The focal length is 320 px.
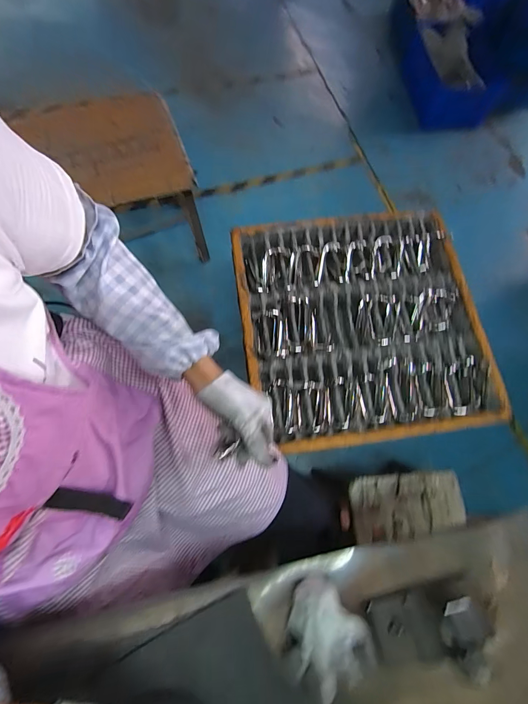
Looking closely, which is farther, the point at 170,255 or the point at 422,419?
the point at 170,255

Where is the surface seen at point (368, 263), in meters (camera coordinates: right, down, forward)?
(0.266, -0.225, 0.825)

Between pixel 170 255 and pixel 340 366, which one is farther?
pixel 170 255

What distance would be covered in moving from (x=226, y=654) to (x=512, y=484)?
3.427 ft

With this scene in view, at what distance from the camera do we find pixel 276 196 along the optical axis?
1657 millimetres

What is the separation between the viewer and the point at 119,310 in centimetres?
36.3

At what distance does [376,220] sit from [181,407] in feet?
2.405

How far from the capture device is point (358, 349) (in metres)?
0.743

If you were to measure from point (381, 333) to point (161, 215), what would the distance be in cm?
121.1

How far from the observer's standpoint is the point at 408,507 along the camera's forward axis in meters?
0.772

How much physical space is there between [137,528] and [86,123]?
1168mm

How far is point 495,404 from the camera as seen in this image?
708 mm

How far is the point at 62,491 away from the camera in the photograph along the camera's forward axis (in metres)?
0.334

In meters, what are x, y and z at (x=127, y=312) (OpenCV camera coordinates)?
(-0.153, -0.044, 0.365)

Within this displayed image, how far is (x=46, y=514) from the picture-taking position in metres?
0.323

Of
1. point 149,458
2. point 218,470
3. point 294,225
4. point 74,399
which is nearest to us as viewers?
point 74,399

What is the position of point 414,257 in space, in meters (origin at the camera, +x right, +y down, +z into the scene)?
(0.393, -0.246, 0.846)

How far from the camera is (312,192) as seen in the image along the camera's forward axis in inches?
66.17

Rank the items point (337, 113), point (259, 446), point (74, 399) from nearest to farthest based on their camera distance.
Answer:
point (74, 399), point (259, 446), point (337, 113)

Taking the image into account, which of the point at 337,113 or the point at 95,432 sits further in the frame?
the point at 337,113

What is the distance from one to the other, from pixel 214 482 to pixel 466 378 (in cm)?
58.8

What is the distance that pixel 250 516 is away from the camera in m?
0.518

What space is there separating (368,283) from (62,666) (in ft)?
2.745
